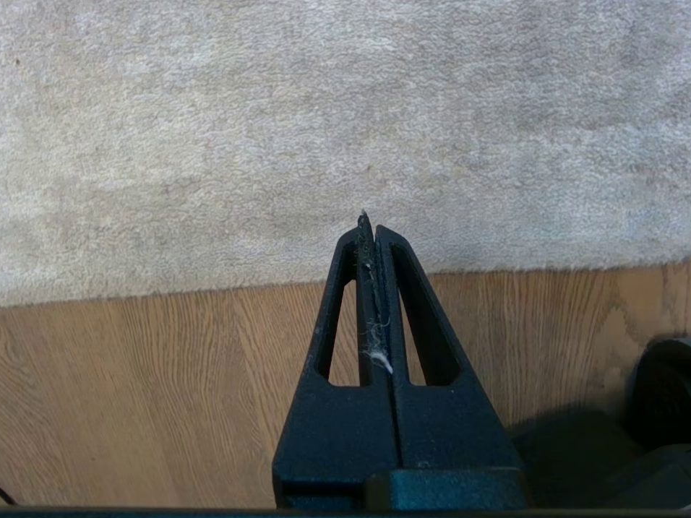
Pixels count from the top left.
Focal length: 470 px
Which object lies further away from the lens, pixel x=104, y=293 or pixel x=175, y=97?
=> Pixel x=104, y=293
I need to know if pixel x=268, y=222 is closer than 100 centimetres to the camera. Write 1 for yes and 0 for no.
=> 1
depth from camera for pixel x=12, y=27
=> 38.9 centimetres
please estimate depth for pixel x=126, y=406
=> 56.2 centimetres
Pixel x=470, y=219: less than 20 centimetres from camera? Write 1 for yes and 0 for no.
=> 0
